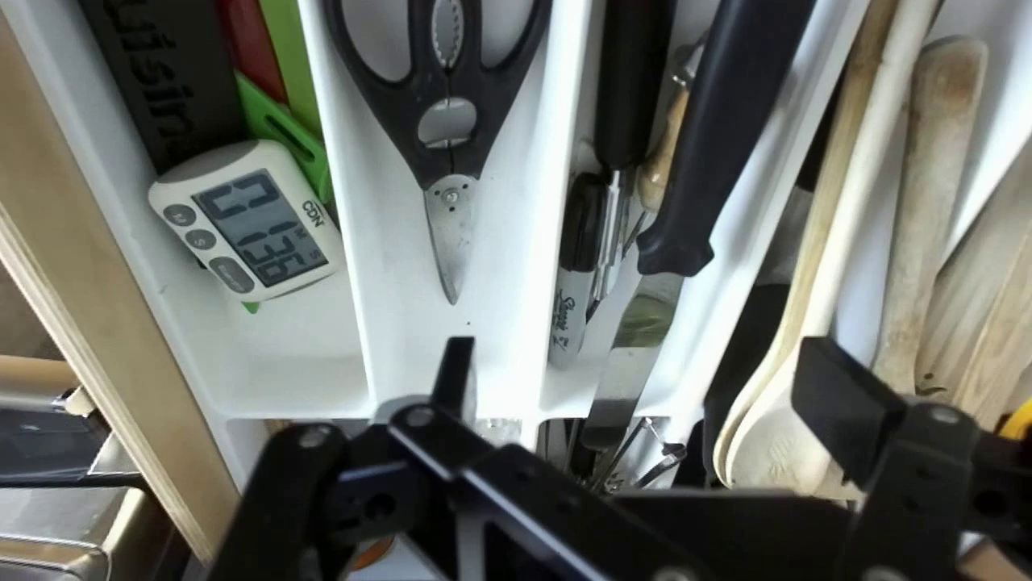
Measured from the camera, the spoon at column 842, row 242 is 25.6 centimetres away.
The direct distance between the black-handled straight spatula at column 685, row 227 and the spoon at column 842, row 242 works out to 7.3 centimetres.
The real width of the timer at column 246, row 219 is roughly 6.2 centimetres.
